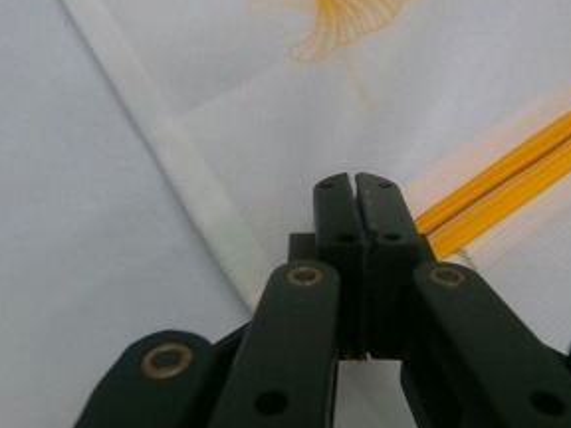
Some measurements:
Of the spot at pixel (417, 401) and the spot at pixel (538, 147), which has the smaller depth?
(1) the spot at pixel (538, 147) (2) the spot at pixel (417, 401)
(2)

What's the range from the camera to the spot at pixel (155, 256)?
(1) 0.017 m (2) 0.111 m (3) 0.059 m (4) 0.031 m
(2)

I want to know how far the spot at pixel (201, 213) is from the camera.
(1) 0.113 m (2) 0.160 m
(1)

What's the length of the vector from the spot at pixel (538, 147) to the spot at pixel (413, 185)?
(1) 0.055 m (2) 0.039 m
(2)

